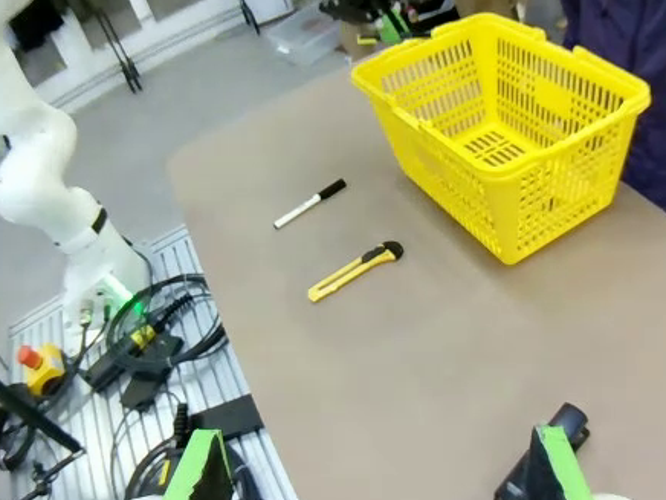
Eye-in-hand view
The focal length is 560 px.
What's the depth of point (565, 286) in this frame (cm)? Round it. About 63cm
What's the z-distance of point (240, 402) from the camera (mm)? About 742mm
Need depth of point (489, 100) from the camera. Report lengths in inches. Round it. About 33in
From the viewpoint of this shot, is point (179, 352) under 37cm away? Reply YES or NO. NO
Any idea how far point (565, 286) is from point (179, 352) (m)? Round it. About 0.58m
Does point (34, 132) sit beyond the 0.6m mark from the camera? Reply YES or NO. YES
